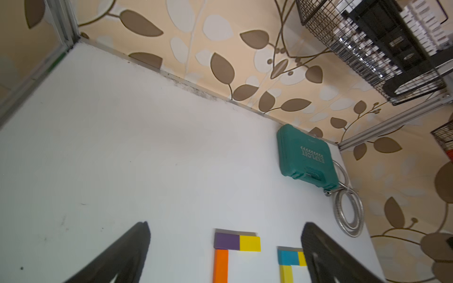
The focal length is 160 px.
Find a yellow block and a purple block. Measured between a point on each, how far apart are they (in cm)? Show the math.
Yellow block: at (249, 242), depth ~ 38.3 cm
Purple block: at (225, 241), depth ~ 36.1 cm
Offset in the image plane ~ 5.9 cm
Depth offset = 38.3 - 36.1 = 2.2 cm
Straight-line distance = sqrt(offset in the image plane**2 + depth offset**2) = sqrt(5.9**2 + 2.2**2) = 6.3 cm
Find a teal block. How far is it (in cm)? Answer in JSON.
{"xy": [288, 257], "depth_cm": 41.1}
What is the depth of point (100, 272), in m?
0.06
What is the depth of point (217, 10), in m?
0.40
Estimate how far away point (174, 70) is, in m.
0.54
